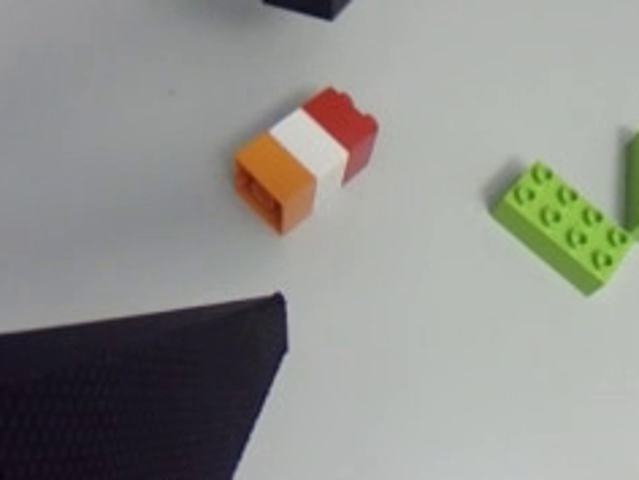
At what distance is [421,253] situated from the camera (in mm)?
279

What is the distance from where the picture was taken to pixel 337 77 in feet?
1.034

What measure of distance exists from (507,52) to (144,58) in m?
0.206

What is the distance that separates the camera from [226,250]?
27.1 cm

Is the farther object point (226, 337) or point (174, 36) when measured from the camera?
point (174, 36)

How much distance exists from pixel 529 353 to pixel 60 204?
22.4 cm

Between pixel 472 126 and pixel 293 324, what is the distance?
0.140 metres

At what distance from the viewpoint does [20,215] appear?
26.7 cm

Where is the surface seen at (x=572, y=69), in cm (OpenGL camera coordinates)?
(14.9, 10.1, -33.5)

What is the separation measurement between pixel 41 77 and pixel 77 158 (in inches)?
2.23

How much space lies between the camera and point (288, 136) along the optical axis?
26.1cm

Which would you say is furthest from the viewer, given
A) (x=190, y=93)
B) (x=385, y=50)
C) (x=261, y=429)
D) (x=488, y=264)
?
(x=385, y=50)

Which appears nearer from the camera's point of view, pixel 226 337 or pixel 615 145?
pixel 226 337

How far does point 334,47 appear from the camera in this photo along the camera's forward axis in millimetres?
323

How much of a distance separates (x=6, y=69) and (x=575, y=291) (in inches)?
12.48

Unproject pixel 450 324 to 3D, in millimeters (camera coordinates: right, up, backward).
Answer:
(57, -38, -266)

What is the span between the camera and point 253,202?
0.910 ft

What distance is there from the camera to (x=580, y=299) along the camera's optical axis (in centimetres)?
27.5

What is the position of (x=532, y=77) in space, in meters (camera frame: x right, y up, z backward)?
(0.120, 0.093, -0.328)

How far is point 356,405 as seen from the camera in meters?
0.249

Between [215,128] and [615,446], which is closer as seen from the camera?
[615,446]

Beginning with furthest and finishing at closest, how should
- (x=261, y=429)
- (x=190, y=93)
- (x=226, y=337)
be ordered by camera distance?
(x=190, y=93) → (x=261, y=429) → (x=226, y=337)

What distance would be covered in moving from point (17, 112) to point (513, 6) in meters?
0.298
